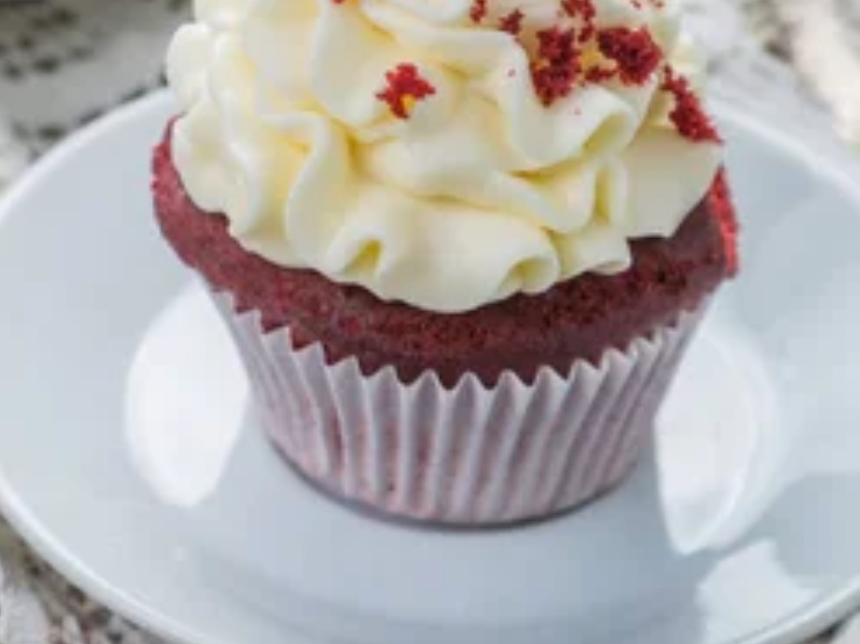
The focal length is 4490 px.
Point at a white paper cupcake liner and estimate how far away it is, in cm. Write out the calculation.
Pixel: (457, 426)
Edge pixels: (262, 419), (649, 433)
Apparent span = √((649 − 262)² + (433 − 419)²) = 387 px
Physical span ≈ 5.2 cm
Distance from the camera = focal length × physical span ÷ apparent span = 4490 × 5.2 ÷ 387 = 60.3 cm
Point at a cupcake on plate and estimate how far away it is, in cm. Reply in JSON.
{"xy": [447, 168], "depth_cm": 58.2}
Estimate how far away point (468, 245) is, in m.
0.583
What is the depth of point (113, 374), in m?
0.625
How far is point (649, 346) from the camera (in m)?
0.594
